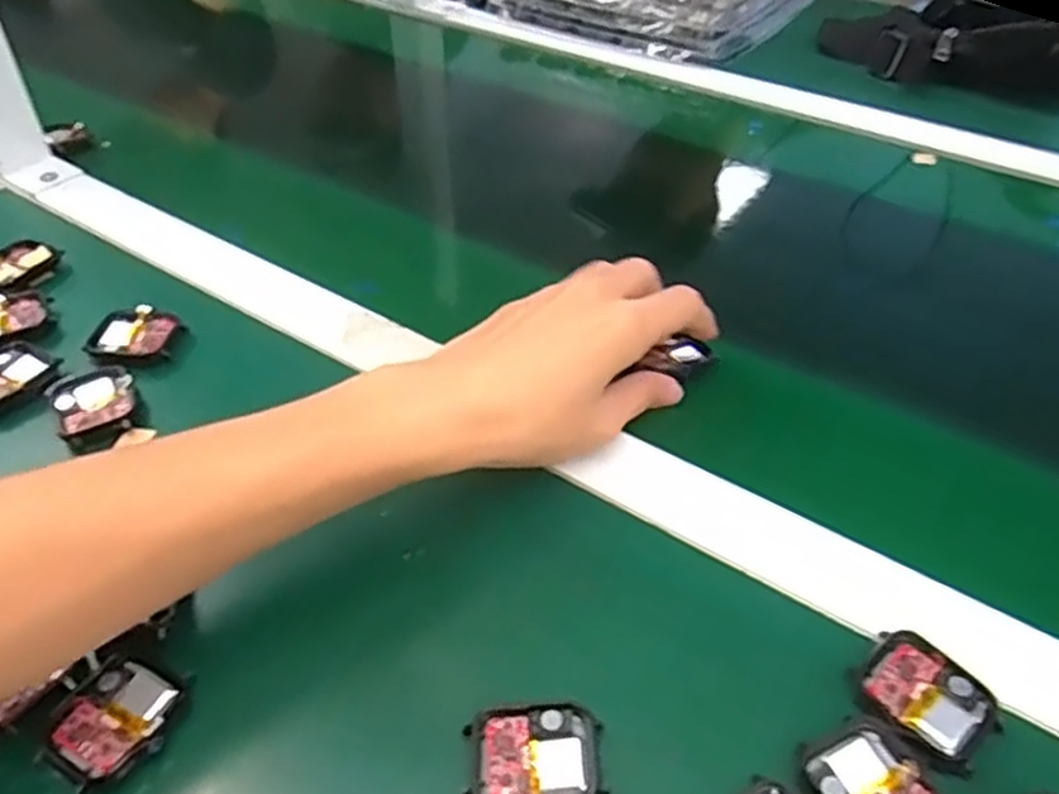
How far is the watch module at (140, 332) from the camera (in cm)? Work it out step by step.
Edge pixels: (93, 331), (183, 331)
Actual size ≈ 5.0 cm
Size in the image = 183 - 93 = 90 px
Focal length ≈ 850 px
Depth = focal length × actual size / size in the image = 850 × 5.0 / 90 = 47.2 cm
